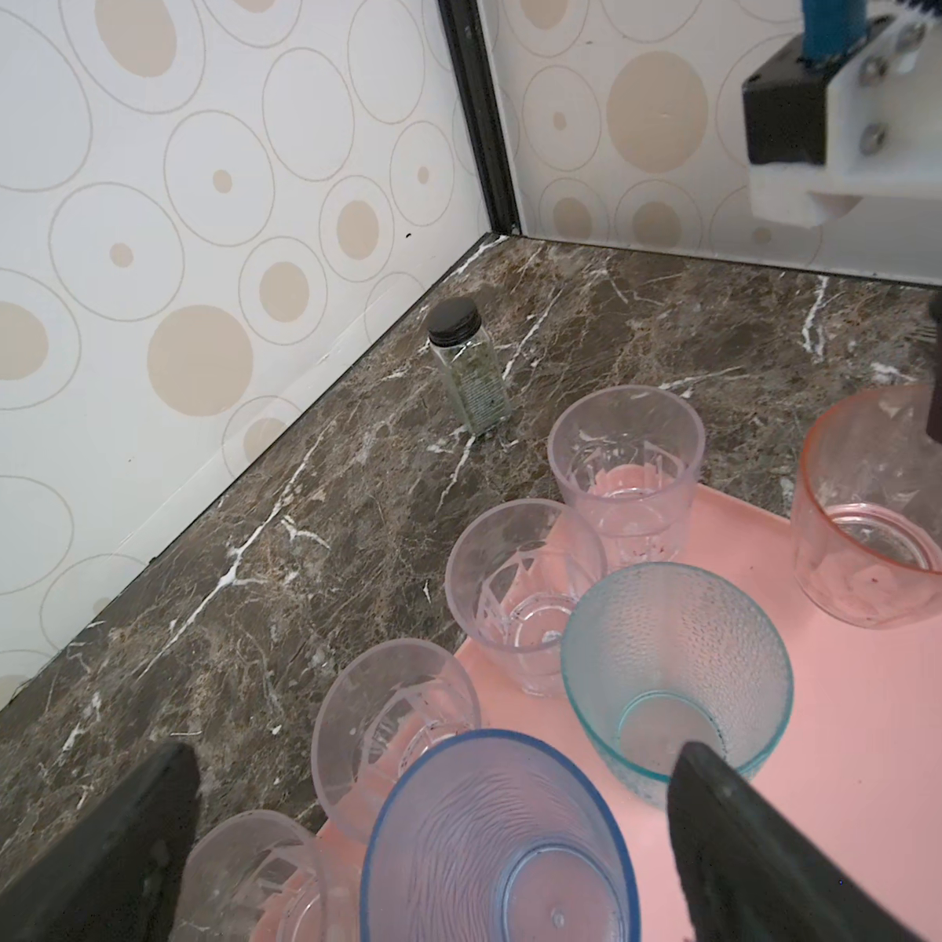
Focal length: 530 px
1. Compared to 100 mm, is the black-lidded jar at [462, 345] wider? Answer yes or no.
No
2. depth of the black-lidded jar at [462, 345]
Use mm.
409 mm
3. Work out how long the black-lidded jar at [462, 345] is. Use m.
0.111 m
